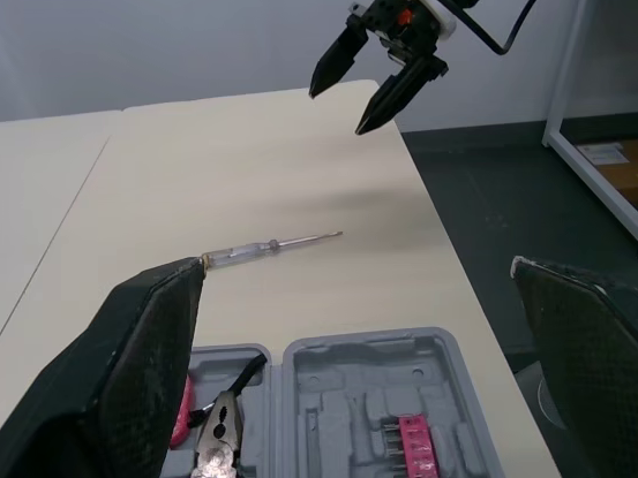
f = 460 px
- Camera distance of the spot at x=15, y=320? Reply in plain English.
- The z-distance from the camera to the spot at x=15, y=320 is 38cm.
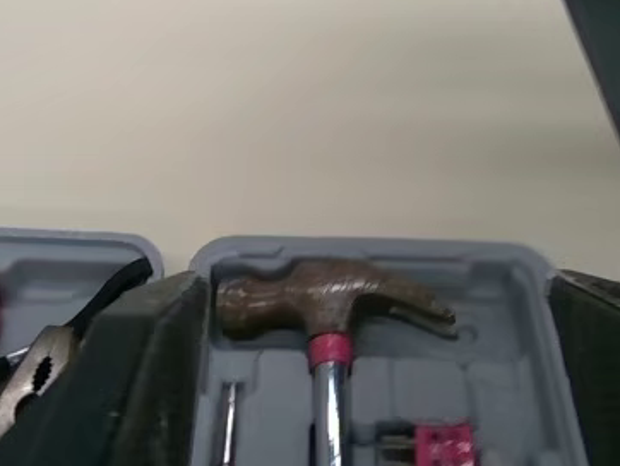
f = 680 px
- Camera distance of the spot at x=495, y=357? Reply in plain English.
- The z-distance from the camera to the spot at x=495, y=357 is 21cm.
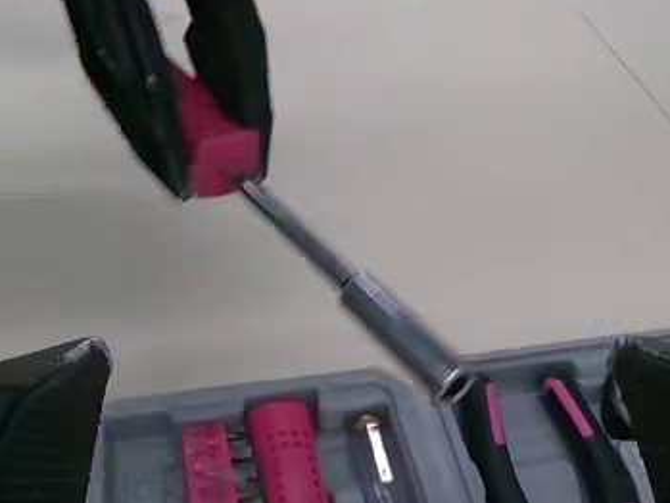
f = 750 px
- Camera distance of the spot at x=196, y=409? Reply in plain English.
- The z-distance from the camera to the spot at x=196, y=409 is 26cm.
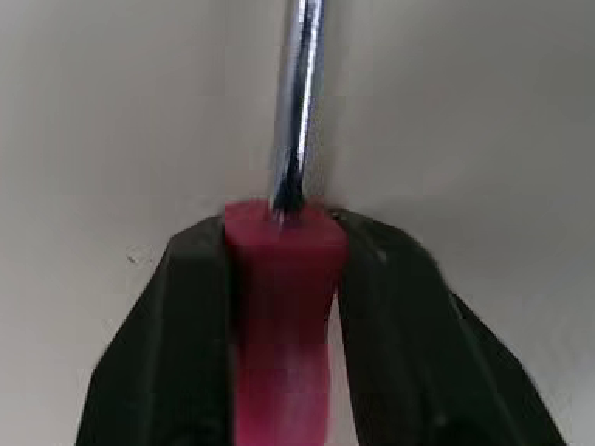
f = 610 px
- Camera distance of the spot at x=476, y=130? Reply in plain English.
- The z-distance from the camera to the spot at x=476, y=130 is 9cm.
